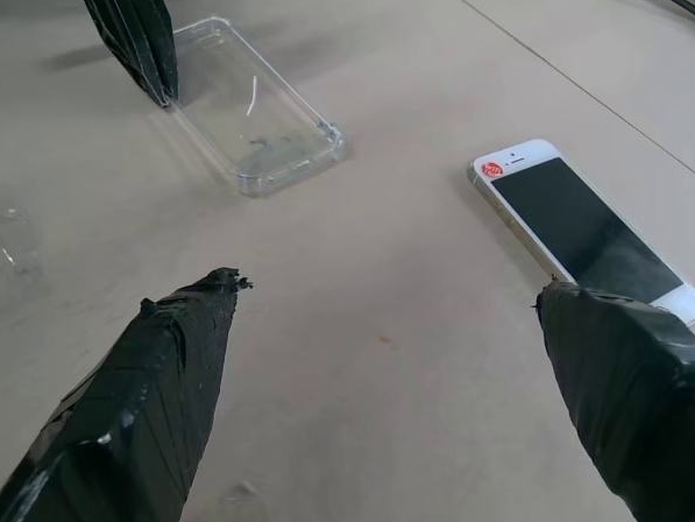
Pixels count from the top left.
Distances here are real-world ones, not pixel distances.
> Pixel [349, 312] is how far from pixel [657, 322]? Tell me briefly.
Straight line: 124 millimeters.
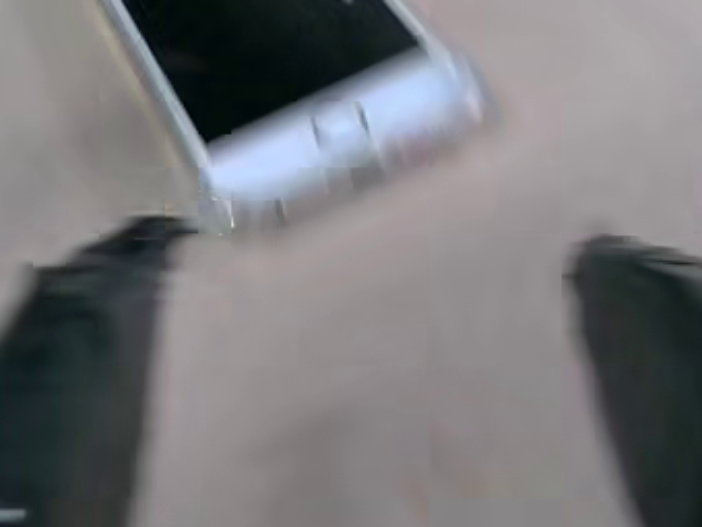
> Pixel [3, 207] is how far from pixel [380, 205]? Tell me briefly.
Straight line: 76 millimeters.
